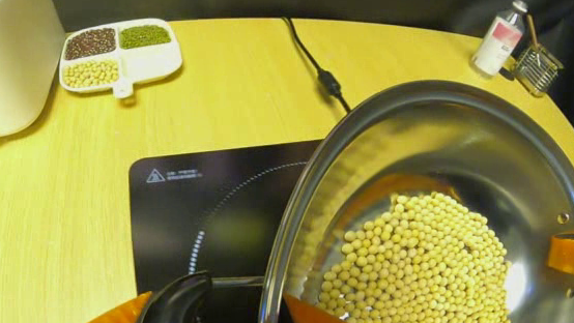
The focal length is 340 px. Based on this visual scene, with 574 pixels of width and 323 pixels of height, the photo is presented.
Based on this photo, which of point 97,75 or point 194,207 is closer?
point 194,207

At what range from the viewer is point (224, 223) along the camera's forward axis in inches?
8.27

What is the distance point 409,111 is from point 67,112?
0.313 metres

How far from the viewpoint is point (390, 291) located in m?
0.179

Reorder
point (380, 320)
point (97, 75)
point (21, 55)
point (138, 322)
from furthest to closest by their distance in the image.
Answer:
point (97, 75) > point (21, 55) > point (380, 320) > point (138, 322)

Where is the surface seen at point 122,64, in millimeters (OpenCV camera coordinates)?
(-184, -129, 332)

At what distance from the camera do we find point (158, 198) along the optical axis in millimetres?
212

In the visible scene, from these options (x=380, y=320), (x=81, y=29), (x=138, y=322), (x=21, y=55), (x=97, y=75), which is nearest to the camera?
(x=138, y=322)

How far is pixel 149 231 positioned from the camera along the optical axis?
0.198 meters

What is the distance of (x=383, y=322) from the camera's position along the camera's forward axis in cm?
16.8

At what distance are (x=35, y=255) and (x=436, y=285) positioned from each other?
0.937ft

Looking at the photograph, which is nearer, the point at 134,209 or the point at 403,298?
the point at 403,298

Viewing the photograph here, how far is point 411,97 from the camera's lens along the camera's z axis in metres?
0.162

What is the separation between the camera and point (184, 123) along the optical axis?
0.312m

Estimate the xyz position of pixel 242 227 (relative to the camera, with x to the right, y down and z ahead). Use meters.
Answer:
(-0.028, 0.049, 0.211)

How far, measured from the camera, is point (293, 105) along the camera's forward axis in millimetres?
366

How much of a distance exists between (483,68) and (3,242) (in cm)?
73.0

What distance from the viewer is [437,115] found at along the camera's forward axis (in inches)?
6.98

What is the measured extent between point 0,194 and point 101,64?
0.672 ft

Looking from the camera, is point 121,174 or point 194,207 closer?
point 194,207

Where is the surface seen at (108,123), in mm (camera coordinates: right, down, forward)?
(-173, -43, 287)

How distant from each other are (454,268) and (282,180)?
0.144m

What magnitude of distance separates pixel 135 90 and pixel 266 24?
252 mm
